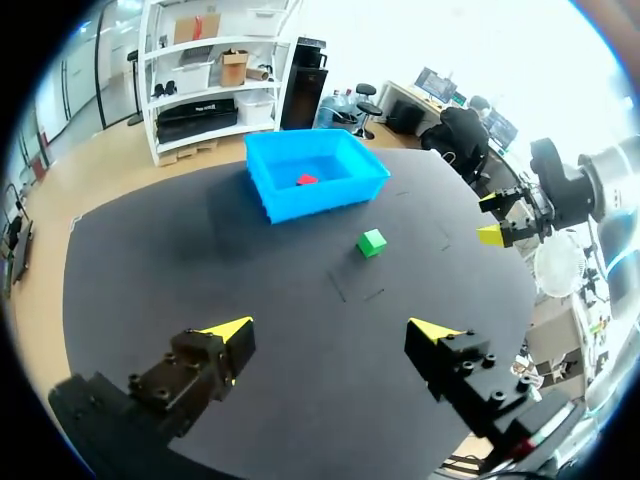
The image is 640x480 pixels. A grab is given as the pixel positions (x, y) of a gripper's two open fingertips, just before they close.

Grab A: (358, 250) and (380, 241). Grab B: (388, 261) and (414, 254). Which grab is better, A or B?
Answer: A

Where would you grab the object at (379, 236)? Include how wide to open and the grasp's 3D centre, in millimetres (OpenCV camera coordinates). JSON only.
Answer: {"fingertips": [[357, 255], [388, 251]], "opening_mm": 61, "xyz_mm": [71, 14, 332]}

